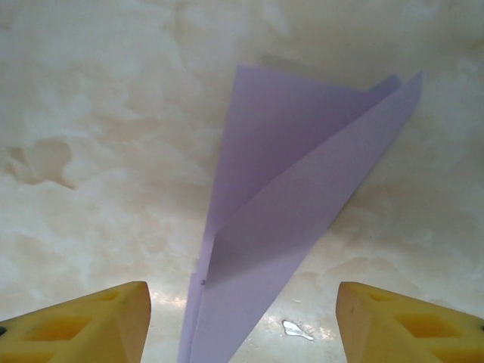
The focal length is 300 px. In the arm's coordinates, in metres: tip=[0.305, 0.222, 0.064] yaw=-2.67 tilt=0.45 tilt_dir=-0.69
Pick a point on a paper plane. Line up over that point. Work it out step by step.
Paper plane: pixel (291, 204)
Going straight down, the gripper lands at: (263, 252)
Gap right in the picture ≈ 0.013 m
Gap up in the picture ≈ 0.024 m
Picture right, in the arm's axes = (cos(yaw), sin(yaw)) = (cos(-2.67), sin(-2.67)) = (-0.891, -0.454)
Picture up, in the arm's axes = (-sin(yaw), cos(yaw)) = (0.454, -0.891)
Move = gap right × picture right + gap up × picture up = 0.013 × (-0.891, -0.454) + 0.024 × (0.454, -0.891) = (-0.001, -0.027) m
Target = tip + move = (0.305, 0.222) + (-0.001, -0.027) = (0.304, 0.195) m
Distance to move = √((-0.001)² + (-0.027)²) = 0.027 m
Lined up to begin with (within 0.02 m)? 0.027 ≥ 0.02, so no
